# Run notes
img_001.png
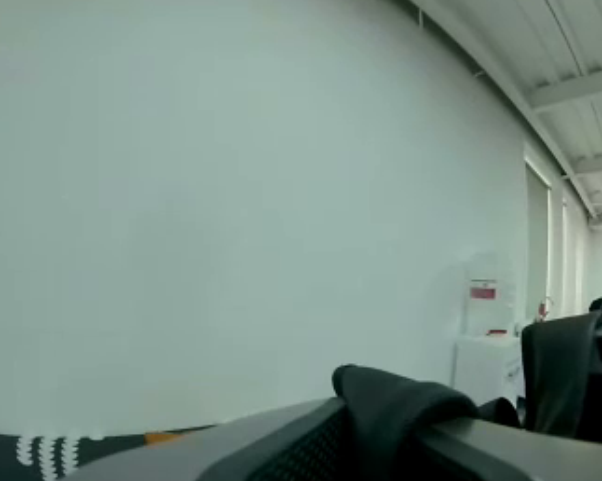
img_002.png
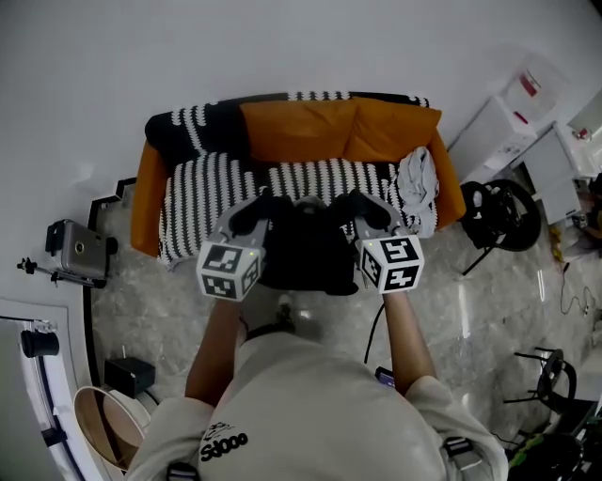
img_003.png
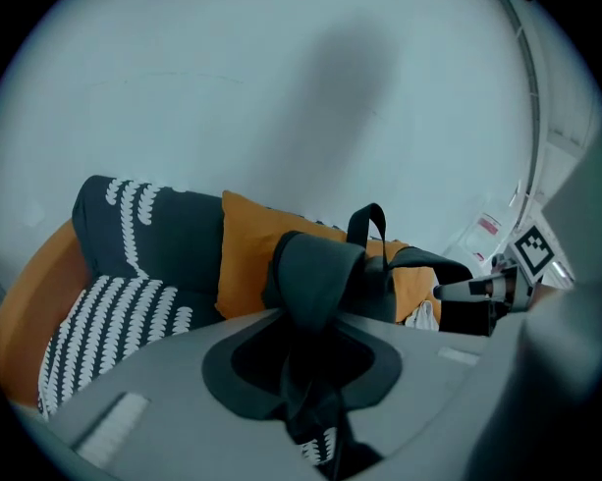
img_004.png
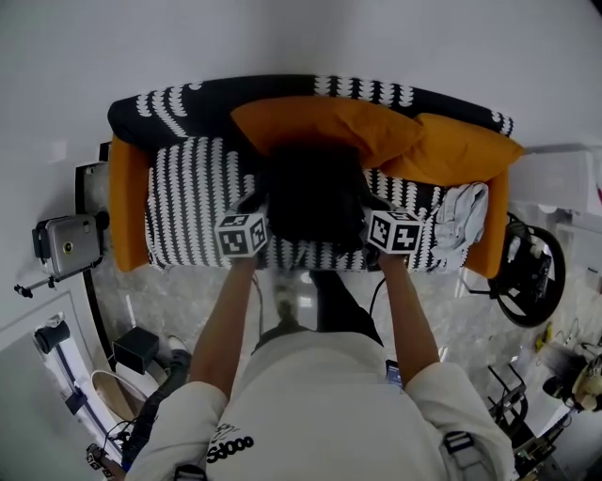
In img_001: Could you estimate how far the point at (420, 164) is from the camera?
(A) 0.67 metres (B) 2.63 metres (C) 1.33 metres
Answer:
(C)
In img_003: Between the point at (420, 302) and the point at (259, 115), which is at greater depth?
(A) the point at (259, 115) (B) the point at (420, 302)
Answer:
(B)
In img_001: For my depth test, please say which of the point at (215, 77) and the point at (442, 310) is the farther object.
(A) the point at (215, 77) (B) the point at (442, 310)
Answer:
(B)
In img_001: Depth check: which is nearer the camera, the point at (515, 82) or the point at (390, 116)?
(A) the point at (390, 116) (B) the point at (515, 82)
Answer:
(A)
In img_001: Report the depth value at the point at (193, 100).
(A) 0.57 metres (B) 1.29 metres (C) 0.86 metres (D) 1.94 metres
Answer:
(C)
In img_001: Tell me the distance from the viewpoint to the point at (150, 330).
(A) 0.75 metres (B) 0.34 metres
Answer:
(A)
